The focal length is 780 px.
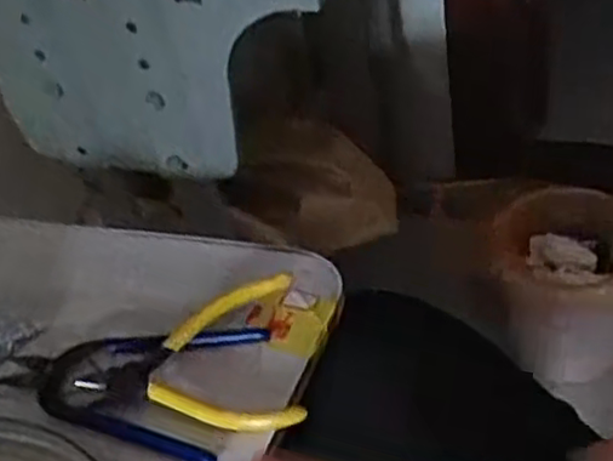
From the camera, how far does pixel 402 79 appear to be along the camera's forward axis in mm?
1189

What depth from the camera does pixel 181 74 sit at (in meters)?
0.605

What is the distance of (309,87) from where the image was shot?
1.195 metres

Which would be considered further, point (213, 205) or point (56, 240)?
point (213, 205)

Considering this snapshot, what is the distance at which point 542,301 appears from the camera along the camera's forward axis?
0.888m

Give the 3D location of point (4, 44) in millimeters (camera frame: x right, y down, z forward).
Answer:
(-228, -144, 646)

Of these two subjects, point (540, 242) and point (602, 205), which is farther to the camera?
point (602, 205)

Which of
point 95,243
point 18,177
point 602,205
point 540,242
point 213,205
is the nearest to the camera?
point 95,243

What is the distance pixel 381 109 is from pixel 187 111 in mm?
672

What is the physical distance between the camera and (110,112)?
65.8cm

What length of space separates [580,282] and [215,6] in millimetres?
557

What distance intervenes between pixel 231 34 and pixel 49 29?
147mm

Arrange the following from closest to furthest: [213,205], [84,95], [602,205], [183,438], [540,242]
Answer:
[183,438]
[84,95]
[213,205]
[540,242]
[602,205]

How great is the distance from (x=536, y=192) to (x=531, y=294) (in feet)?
0.544

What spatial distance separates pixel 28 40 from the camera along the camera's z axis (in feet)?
2.084

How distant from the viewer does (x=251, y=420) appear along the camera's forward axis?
1.378 feet

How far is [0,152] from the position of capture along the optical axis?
0.710 meters

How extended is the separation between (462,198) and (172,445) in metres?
0.678

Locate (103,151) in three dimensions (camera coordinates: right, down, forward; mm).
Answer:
(-167, -67, 695)

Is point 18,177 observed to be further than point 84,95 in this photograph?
Yes

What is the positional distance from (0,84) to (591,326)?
686mm

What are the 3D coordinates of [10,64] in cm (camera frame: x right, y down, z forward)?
(-22.8, -13.1, 66.1)

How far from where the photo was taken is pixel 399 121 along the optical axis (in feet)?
4.213
